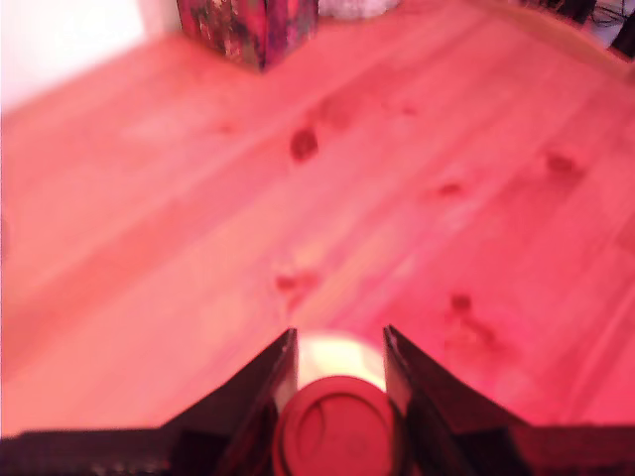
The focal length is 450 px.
Is the surface at column 76, row 382 at a shallower depth than the surface at column 554, row 232?
yes
Who is nearer to the camera, the table seen at column 446, row 198 or the surface at column 130, row 392? Answer N/A if you can't see it.
the surface at column 130, row 392
Give me the depth of the round red disc seen at column 336, row 427. A rough figure will do. Answer N/A if you can't see it.
85 millimeters
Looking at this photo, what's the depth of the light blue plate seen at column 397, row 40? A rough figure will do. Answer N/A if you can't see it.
N/A
